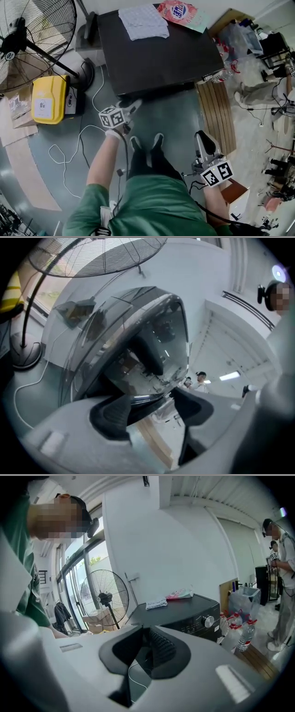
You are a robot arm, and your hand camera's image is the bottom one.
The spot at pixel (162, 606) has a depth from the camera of 51.6 centimeters.
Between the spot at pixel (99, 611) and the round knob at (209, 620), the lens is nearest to the round knob at (209, 620).
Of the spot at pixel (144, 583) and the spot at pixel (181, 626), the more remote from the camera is the spot at pixel (144, 583).
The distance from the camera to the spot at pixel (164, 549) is 93.8 centimeters.
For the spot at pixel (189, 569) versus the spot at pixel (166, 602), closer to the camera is the spot at pixel (166, 602).
